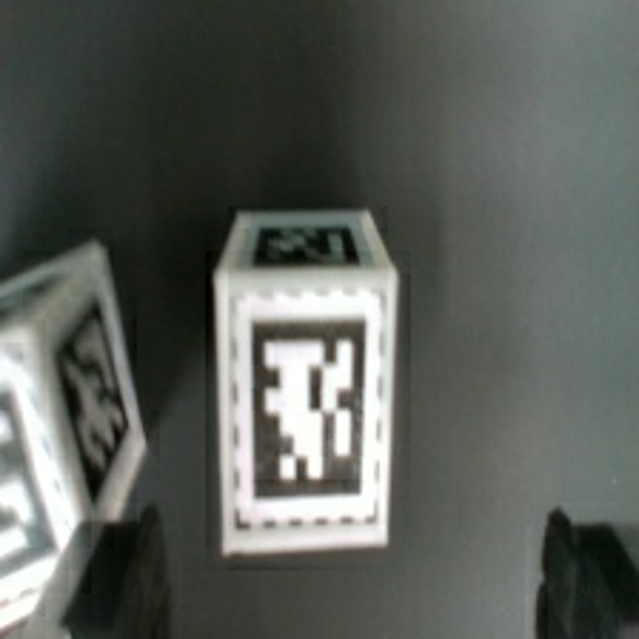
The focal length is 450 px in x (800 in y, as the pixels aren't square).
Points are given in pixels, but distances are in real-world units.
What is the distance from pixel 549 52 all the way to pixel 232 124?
7.2 cm

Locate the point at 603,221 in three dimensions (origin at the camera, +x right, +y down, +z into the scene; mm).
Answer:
(68, -13, 111)

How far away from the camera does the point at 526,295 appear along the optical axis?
0.369ft

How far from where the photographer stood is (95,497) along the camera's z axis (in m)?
0.089

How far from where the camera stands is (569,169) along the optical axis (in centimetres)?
10.8

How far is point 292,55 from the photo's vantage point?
0.099 m

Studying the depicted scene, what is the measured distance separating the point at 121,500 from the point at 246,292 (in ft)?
0.153

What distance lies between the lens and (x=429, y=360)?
0.114 m

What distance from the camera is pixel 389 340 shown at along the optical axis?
80mm

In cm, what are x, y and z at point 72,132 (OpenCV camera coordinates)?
(-5.5, -2.2, 9.9)

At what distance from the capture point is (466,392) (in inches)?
4.56

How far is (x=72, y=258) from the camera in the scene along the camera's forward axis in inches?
3.90

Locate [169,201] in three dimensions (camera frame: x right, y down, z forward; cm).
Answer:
(-3.5, -1.5, 10.3)

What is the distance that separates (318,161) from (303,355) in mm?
34

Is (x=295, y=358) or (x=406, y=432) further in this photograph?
(x=406, y=432)

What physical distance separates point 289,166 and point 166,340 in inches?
1.49

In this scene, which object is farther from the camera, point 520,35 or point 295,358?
point 520,35

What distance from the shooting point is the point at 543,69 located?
0.339ft

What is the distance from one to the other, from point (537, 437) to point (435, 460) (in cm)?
2.7

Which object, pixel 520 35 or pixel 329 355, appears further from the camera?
pixel 520 35
